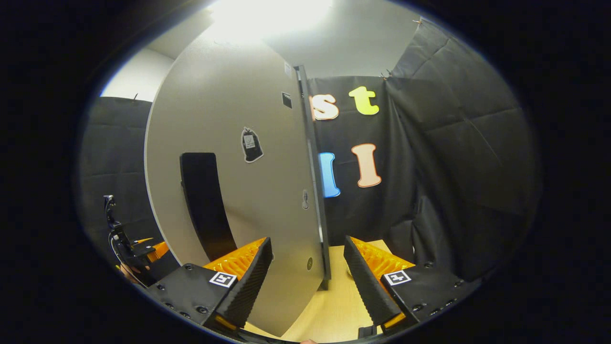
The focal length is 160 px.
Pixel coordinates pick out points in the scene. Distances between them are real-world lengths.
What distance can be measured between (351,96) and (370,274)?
1.14 meters

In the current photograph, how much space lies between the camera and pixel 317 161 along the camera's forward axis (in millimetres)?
383

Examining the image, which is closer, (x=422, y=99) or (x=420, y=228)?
(x=422, y=99)

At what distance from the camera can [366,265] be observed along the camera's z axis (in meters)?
0.08

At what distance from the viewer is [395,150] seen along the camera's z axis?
2.821 feet

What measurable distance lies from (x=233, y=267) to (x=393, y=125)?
1.10m

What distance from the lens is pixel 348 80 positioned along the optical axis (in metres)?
0.91

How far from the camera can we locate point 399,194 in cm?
85.5

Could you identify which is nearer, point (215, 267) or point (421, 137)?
point (215, 267)

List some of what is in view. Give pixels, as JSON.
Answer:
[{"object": "small dark tag", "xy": [251, 145]}, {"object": "door", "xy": [229, 119]}, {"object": "black handle strip", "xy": [205, 205]}]

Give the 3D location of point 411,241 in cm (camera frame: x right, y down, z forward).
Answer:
(70.9, 50.7, 74.7)

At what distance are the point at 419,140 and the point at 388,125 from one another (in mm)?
272

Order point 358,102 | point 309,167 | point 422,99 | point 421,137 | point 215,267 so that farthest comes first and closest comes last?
point 358,102 > point 421,137 > point 422,99 > point 309,167 > point 215,267

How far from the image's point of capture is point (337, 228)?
94.7 cm

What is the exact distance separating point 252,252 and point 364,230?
99.4cm

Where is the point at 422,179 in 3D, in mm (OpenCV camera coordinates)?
(703, 31, 723)

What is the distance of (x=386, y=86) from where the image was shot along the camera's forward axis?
841mm

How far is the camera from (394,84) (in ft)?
2.40
